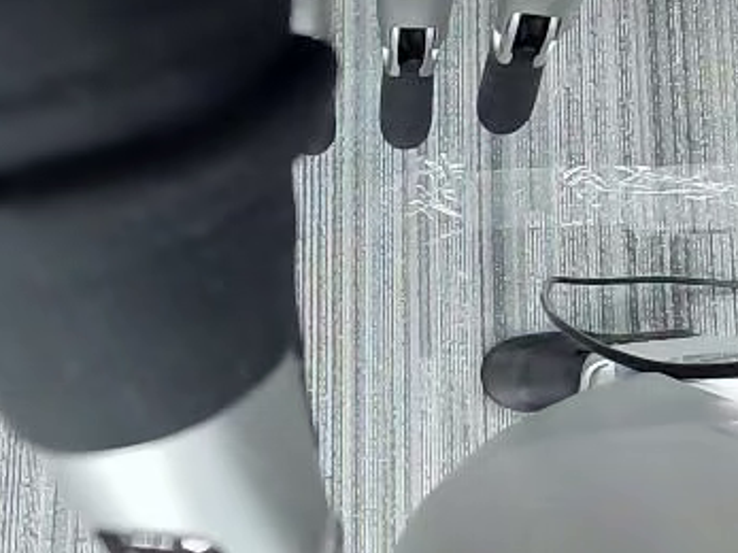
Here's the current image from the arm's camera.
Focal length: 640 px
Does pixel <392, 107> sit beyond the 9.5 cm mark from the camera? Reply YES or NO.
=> YES
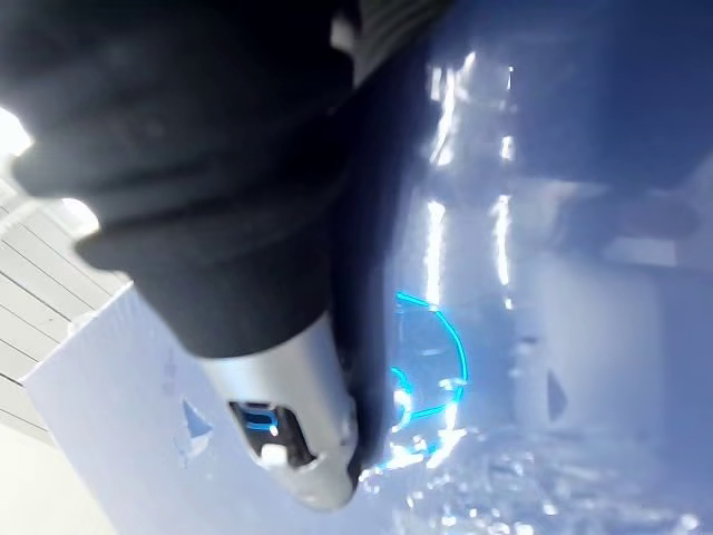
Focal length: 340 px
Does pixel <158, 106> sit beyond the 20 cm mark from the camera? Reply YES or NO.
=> NO
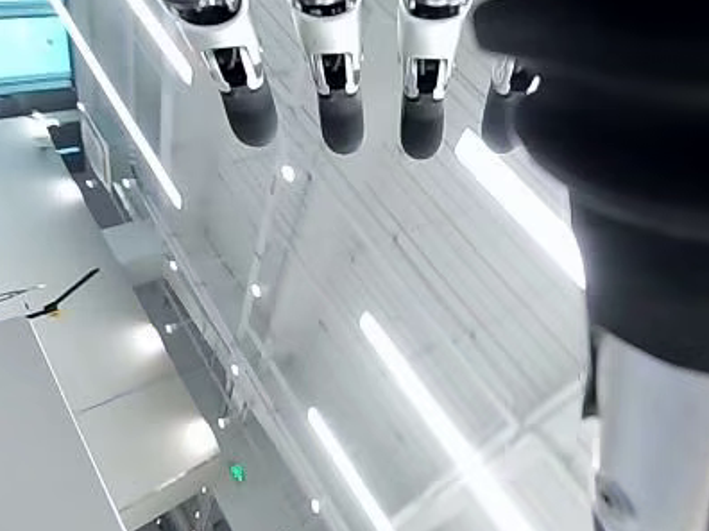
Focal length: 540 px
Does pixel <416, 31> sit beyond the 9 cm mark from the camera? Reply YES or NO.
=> YES
